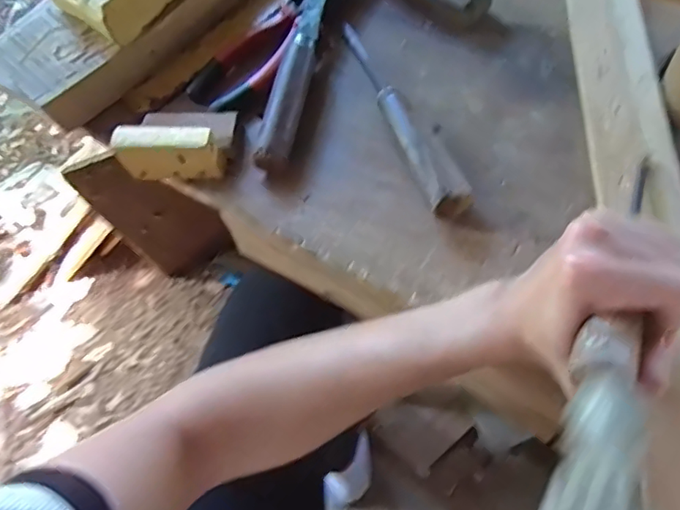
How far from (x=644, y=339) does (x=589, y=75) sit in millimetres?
282

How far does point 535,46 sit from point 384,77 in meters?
0.142

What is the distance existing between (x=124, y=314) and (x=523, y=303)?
4.033 ft

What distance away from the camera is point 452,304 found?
0.361m

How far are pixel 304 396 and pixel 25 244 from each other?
1.819 meters

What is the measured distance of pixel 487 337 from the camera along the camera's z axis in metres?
0.328

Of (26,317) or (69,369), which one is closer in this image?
(69,369)

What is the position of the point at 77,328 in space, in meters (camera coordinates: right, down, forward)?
(-0.636, 0.176, 1.446)

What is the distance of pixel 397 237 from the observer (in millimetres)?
421

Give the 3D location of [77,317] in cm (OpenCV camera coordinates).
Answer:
(-65.3, 15.2, 148.0)

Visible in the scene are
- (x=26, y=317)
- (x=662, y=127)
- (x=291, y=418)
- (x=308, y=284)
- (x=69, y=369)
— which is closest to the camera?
(x=291, y=418)

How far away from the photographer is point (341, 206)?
443 millimetres

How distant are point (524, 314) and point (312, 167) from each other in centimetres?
22.2

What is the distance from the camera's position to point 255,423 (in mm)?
383

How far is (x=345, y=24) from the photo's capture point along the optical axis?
52.5 centimetres

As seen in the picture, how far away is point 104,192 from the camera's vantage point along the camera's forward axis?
0.974 meters

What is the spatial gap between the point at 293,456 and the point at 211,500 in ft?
0.686

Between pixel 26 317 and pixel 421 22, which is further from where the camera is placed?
pixel 26 317

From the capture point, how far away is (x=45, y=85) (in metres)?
0.492

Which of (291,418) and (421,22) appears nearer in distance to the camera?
(291,418)

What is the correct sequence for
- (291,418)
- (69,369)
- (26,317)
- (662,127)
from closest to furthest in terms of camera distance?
(291,418) → (662,127) → (69,369) → (26,317)

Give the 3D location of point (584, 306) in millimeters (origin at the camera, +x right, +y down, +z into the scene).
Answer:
(119, 25, 267)

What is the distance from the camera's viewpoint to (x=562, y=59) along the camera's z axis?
0.473m
